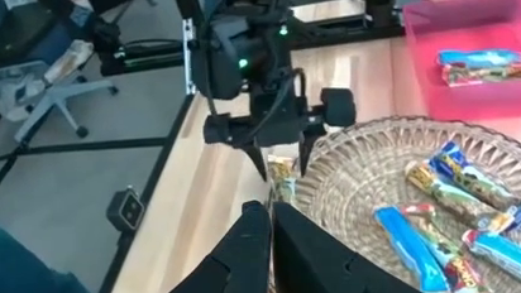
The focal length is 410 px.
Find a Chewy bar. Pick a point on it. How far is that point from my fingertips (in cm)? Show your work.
Where the fingertips would meet: pixel (277, 223), depth ≈ 10.9 cm
Chewy bar: pixel (481, 217), depth ≈ 44.9 cm
Ahead = object depth - fingertip depth = 44.9 - 10.9 = 34.0 cm
Right of the fingertips ≈ 25.8 cm
Down from the fingertips ≈ 5.3 cm
Total distance = √(ahead² + right² + down²) = √(34.0² + 25.8² + 5.3²) = 43.0 cm
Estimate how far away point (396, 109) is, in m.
0.640
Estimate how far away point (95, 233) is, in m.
1.827
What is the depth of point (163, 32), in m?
3.096
